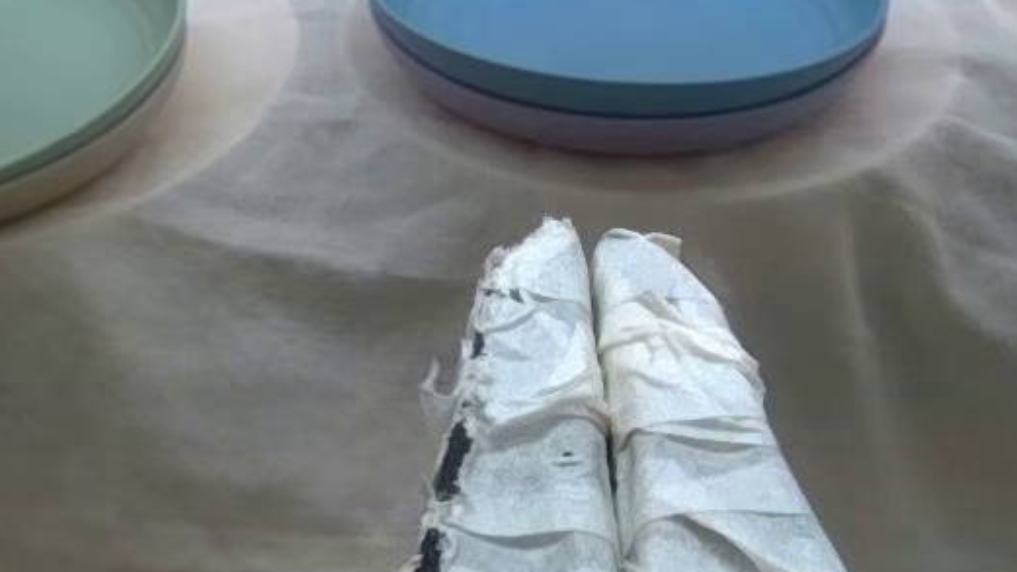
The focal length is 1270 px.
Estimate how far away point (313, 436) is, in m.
0.416
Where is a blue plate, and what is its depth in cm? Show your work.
Position in the image: (606, 0)
Opposite edges: (371, 2), (887, 2)
Size in the image = 887 - 371 = 516 px
True size ≈ 19.3 cm
Distance from the camera = focal length * true size / size in the image = 1270 * 19.3 / 516 = 47.5 cm
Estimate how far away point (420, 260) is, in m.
0.419
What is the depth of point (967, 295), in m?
0.435
